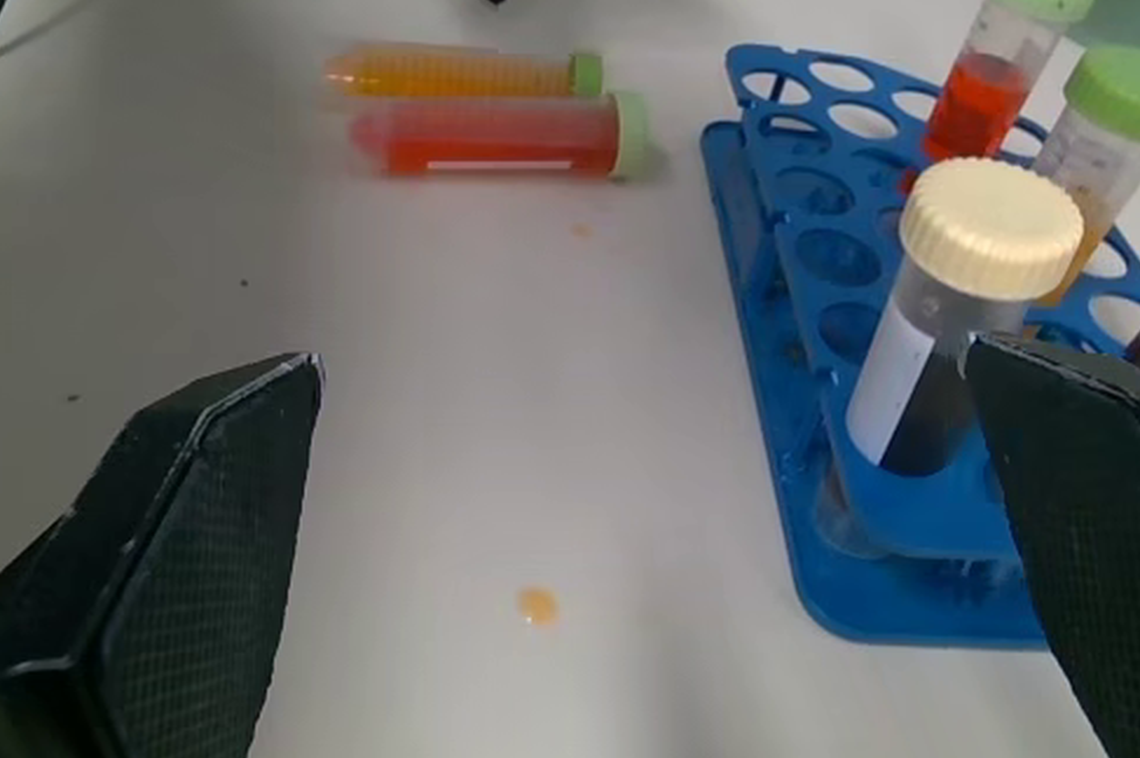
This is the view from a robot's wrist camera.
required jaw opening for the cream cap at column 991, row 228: 3.2 centimeters.
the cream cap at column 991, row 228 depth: 18.1 centimeters.
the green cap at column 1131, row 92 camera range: 24.2 centimeters.
